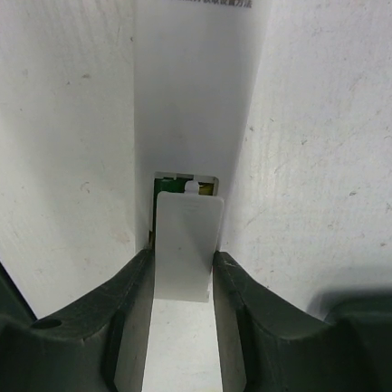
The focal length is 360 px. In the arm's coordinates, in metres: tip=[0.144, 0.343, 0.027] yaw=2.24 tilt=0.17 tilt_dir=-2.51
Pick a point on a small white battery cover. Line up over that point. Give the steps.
Small white battery cover: pixel (189, 232)
Spot straight below the gripper: (182, 257)
Offset right in the picture ≈ 0.002 m
Offset up in the picture ≈ 0.017 m
Picture right, in the arm's axes = (cos(yaw), sin(yaw)) = (cos(2.24), sin(2.24)) = (-0.620, 0.784)
Picture up, in the arm's axes = (-sin(yaw), cos(yaw)) = (-0.784, -0.620)
Move = offset right × picture right + offset up × picture up = 0.002 × (-0.620, 0.784) + 0.017 × (-0.784, -0.620) = (-0.015, -0.009) m
Goal = tip + move = (0.144, 0.343) + (-0.015, -0.009) = (0.129, 0.334) m
Distance to move = √((-0.015)² + (-0.009)²) = 0.017 m
Already lined up (within 0.02 m)? 0.017 < 0.02, so yes
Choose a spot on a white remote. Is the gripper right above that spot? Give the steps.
White remote: pixel (196, 88)
Spot straight below the gripper: (182, 257)
Offset right in the picture ≈ 0.004 m
Offset up in the picture ≈ 0.072 m
Picture right, in the arm's axes = (cos(yaw), sin(yaw)) = (cos(2.24), sin(2.24)) = (-0.620, 0.784)
Picture up, in the arm's axes = (-sin(yaw), cos(yaw)) = (-0.784, -0.620)
Move = offset right × picture right + offset up × picture up = 0.004 × (-0.620, 0.784) + 0.072 × (-0.784, -0.620) = (-0.059, -0.042) m
Goal = tip + move = (0.144, 0.343) + (-0.059, -0.042) = (0.085, 0.301) m
Distance to move = √((-0.059)² + (-0.042)²) = 0.072 m
Lined up (within 0.02 m)? 0.072 ≥ 0.02, so no
